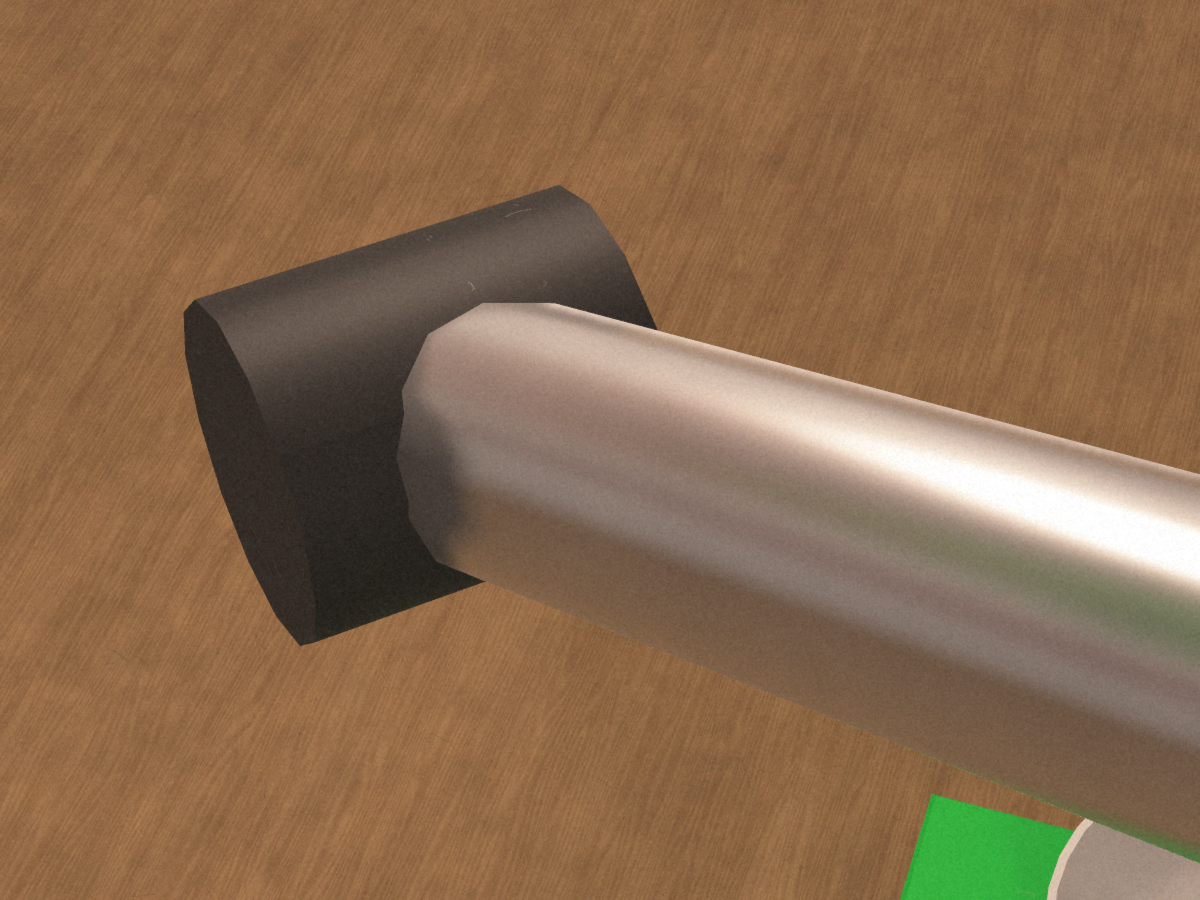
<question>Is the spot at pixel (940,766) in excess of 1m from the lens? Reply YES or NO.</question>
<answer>YES.</answer>
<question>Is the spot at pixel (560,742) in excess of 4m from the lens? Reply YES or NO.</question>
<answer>NO.</answer>
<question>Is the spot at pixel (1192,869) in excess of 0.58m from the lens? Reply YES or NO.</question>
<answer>YES.</answer>
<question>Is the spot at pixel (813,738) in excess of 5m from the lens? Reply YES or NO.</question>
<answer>NO.</answer>
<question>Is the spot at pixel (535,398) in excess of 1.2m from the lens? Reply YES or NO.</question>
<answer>NO.</answer>
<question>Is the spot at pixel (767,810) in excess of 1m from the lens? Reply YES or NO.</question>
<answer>YES.</answer>
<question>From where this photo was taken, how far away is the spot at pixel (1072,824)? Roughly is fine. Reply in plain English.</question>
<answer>The image puts the spot at pixel (1072,824) at a depth of 2.0m.</answer>
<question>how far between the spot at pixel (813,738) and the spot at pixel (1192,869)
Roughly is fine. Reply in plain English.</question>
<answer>The straight-line distance between the spot at pixel (813,738) and the spot at pixel (1192,869) is 1.0m.</answer>
